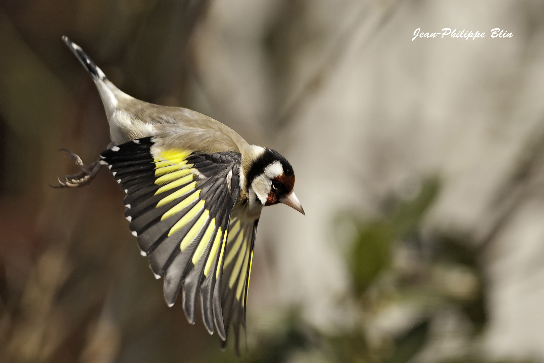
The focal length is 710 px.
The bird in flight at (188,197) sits two hundred ninety-three millimetres from the camera.
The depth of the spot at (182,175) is two hundred ninety-five millimetres.
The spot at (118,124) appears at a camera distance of three hundred seventeen millimetres.
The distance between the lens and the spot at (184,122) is three hundred nineteen millimetres.
